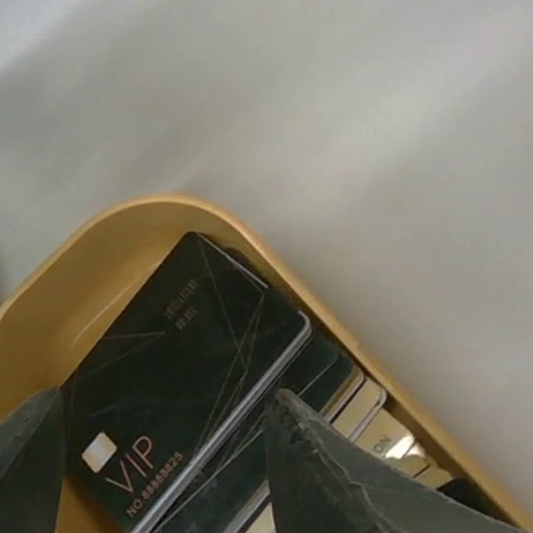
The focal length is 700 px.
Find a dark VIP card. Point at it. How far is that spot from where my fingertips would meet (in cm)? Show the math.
Where the fingertips would meet: at (162, 402), depth ≈ 15.0 cm
Dark VIP card: at (209, 332), depth ≈ 22.1 cm
Ahead = object depth - fingertip depth = 22.1 - 15.0 = 7.1 cm
Right of the fingertips ≈ 1.4 cm
Down from the fingertips ≈ -1.4 cm
Distance = √(ahead² + right² + down²) = √(7.1² + 1.4² + (-1.4)²) = 7.4 cm
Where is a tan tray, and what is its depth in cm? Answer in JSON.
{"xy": [51, 321], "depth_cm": 23.2}
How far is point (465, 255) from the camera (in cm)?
22.1
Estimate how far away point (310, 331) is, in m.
0.211
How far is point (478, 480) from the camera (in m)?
0.191
